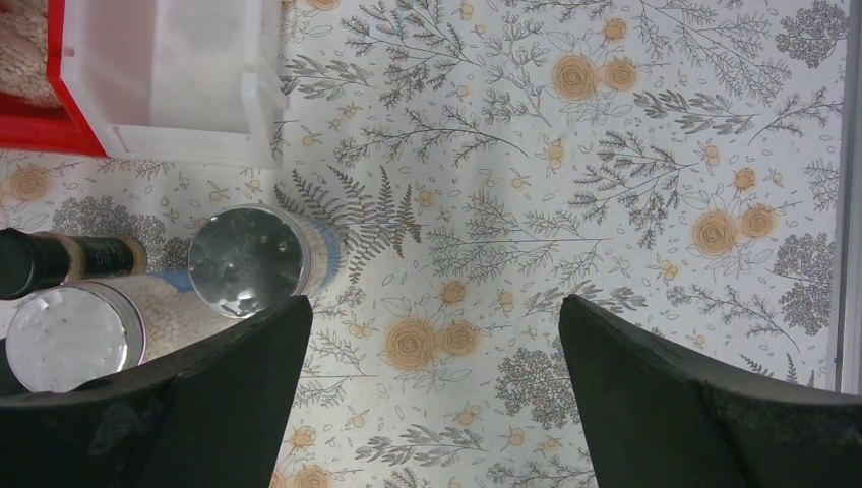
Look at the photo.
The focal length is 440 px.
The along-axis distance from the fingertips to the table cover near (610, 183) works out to 203mm.
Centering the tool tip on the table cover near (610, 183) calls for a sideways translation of 151mm to the right.
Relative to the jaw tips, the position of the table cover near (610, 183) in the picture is higher.
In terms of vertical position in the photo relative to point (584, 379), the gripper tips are further up.
